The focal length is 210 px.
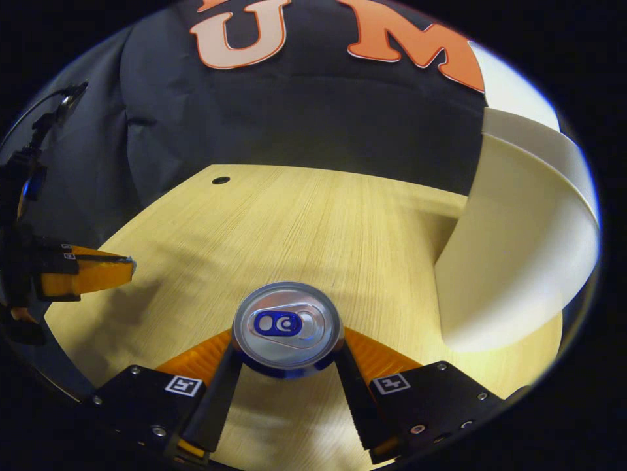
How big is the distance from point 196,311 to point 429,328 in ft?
0.99

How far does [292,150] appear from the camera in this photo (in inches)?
21.69

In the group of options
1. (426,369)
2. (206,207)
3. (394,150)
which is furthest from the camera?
(394,150)

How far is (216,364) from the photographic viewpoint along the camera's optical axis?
8.2cm

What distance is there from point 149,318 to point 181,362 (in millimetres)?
192

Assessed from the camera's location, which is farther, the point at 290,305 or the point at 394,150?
the point at 394,150

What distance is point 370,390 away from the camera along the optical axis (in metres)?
0.06

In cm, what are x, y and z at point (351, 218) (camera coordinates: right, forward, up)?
(7.5, 40.2, 3.8)

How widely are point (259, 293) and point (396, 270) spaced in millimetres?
240

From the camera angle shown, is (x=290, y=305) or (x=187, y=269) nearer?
(x=290, y=305)

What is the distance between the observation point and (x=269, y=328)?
0.337ft

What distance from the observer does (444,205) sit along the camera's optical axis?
1.514 feet

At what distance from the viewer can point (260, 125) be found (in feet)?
1.62

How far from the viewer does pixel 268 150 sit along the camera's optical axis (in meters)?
0.56

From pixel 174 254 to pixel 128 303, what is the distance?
0.418ft

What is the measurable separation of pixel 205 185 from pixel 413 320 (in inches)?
22.77

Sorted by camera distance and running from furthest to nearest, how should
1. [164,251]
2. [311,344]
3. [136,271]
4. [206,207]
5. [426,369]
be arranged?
[206,207]
[164,251]
[136,271]
[311,344]
[426,369]

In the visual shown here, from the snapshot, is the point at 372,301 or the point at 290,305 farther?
the point at 372,301

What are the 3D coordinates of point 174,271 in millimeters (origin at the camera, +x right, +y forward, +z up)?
(-210, 263, -63)

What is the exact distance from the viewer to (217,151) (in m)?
0.59

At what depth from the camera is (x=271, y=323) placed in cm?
10.4

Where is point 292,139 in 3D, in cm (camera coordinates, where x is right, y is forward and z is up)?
(-4.8, 51.5, 30.0)

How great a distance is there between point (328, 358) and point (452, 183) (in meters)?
0.62
